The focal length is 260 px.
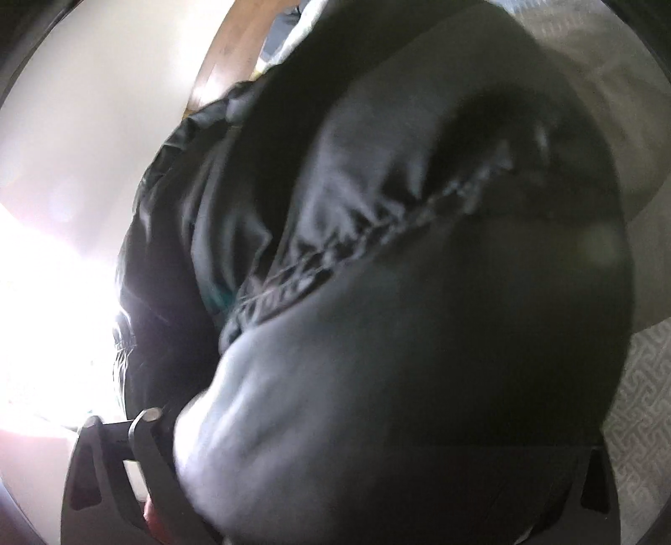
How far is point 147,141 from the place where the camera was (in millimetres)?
1320

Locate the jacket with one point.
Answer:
(420,168)

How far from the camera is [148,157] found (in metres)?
1.399

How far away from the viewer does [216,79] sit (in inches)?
40.68

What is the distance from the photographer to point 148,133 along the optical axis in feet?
4.138
